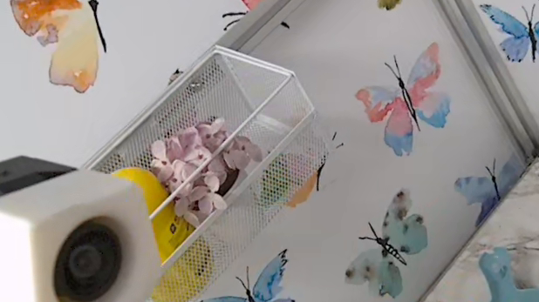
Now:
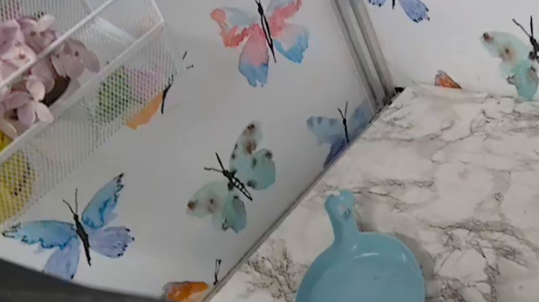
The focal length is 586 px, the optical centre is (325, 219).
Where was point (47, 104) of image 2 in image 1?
[221, 194]
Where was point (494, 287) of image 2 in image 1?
out of view
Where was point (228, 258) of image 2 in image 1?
out of view
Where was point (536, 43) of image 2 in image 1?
out of view
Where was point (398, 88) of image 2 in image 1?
out of view
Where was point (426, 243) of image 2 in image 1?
out of view
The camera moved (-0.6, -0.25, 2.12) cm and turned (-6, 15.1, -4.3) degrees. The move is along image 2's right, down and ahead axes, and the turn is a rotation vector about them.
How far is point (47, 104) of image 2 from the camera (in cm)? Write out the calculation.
Same point in image 1: (221, 194)
Lens distortion: small, but non-square pixels can throw off triangulation
Estimated depth: about 45.8 cm
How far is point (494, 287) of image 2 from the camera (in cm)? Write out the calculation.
Same point in image 1: out of view, so can't triangulate
Estimated depth: about 56.7 cm
